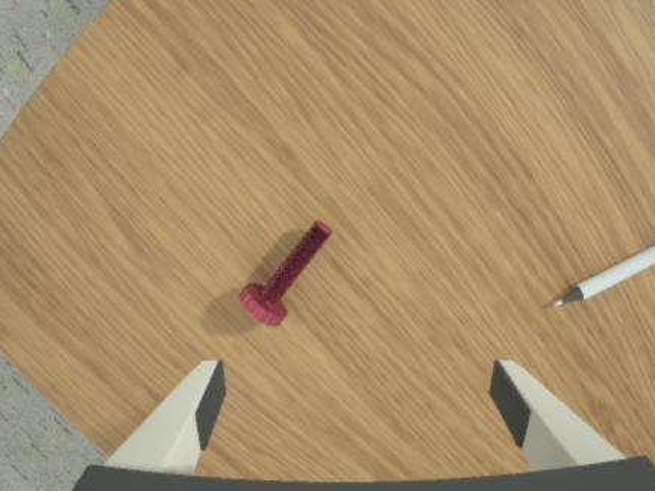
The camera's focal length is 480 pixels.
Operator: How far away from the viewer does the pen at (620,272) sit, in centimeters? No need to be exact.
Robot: 26 centimeters
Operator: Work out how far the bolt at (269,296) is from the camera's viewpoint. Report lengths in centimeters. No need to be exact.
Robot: 26 centimeters
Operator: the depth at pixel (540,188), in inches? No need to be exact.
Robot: 10 inches
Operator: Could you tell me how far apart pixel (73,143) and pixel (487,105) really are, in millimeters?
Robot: 243 millimeters
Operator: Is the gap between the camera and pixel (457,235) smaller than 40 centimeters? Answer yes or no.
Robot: Yes
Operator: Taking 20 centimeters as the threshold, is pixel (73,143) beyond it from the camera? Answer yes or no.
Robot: Yes
